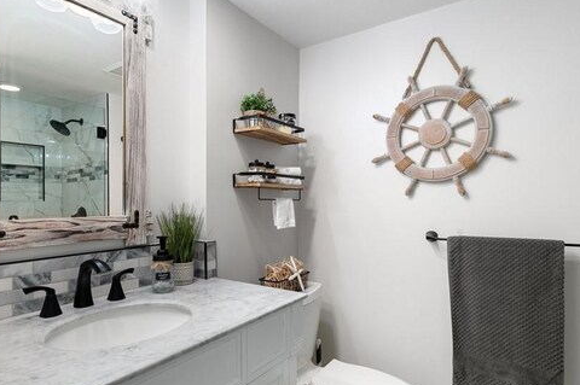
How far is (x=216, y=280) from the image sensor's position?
4.84 feet

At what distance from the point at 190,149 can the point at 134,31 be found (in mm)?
543

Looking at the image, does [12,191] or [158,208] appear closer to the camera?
[12,191]

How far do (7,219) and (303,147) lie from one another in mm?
1680

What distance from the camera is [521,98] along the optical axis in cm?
172

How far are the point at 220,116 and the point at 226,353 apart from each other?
1119mm

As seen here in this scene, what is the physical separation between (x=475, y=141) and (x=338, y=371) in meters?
1.29

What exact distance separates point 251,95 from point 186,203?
0.66 metres

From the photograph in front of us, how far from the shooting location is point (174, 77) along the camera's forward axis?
5.19ft

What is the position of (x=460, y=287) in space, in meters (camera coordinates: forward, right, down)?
(1.69, 0.80, 0.45)

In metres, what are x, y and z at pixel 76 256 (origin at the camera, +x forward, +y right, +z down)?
(1.13, -0.76, 0.23)

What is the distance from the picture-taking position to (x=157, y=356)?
0.75 m

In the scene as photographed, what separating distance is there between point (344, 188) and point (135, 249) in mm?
1265

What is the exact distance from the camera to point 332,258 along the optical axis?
2.15 metres

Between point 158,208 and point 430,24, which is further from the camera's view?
point 430,24

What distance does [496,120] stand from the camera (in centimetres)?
176

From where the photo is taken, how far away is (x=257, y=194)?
1.93 meters

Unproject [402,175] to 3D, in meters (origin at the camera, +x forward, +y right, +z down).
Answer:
(1.96, 0.61, -0.09)

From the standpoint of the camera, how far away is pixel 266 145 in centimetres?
201

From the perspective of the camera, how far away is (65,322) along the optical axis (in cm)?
95

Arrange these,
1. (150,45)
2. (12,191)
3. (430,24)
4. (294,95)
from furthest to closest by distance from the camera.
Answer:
1. (294,95)
2. (430,24)
3. (150,45)
4. (12,191)

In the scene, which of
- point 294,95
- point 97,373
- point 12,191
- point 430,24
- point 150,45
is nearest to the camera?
point 97,373

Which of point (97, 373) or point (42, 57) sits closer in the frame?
point (97, 373)
